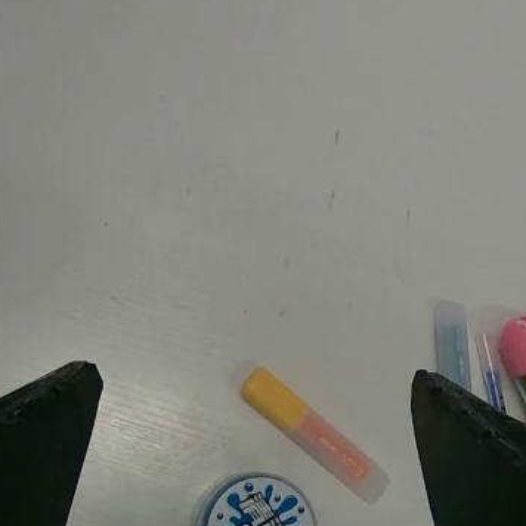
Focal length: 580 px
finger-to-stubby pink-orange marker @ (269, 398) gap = 234 mm
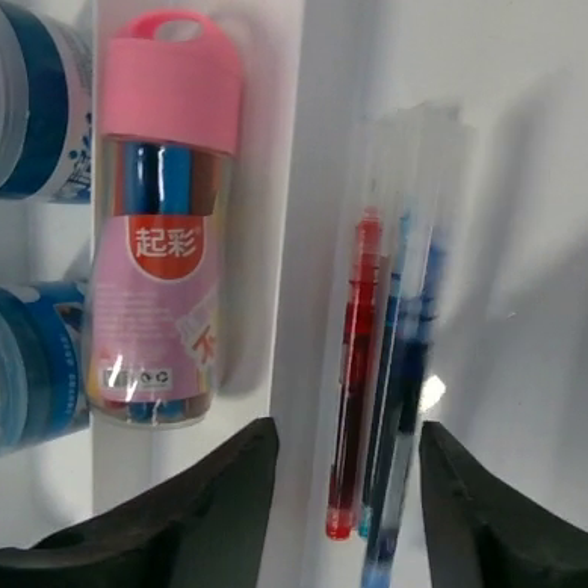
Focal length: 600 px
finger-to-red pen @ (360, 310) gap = 52 mm
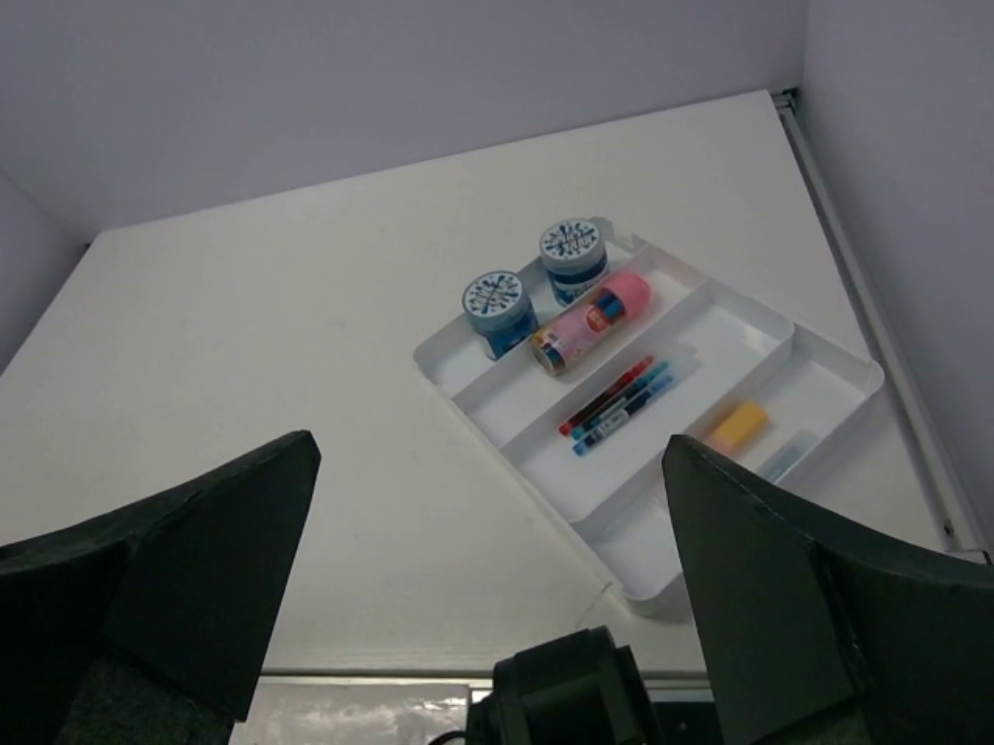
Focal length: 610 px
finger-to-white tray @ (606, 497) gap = 359 mm
